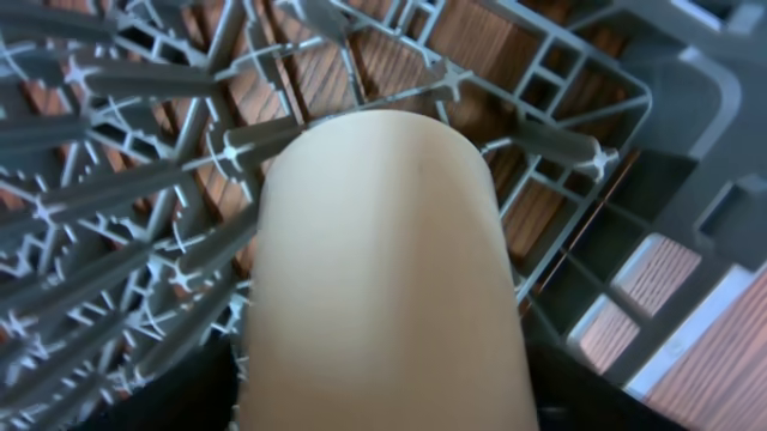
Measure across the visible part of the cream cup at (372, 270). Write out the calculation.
Physical size ≈ 5.8 cm
Opposite edges: (253, 270), (509, 270)
Apparent size = 509 - 253 = 256 px
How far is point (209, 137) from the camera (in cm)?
20.7
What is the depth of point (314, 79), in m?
0.207
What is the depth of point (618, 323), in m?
0.155
